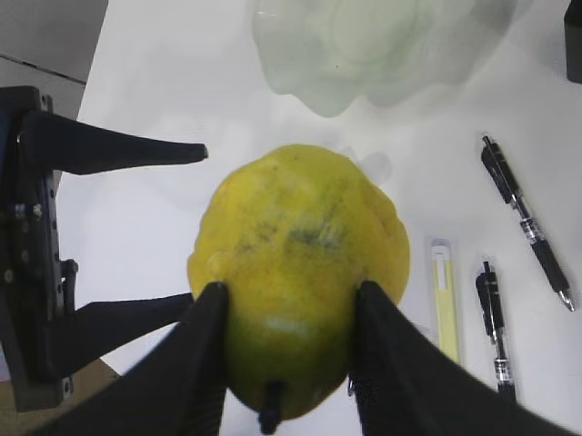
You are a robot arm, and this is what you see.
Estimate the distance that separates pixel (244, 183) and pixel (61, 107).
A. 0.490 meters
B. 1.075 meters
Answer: B
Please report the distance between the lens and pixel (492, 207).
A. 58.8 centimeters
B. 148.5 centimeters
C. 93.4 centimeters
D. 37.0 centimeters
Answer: D
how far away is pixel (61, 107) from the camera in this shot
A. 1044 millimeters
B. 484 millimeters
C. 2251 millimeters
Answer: A
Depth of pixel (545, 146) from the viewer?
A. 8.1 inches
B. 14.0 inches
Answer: B
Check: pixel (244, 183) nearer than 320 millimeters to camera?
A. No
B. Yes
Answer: B
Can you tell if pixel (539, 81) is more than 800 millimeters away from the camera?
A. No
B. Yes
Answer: A
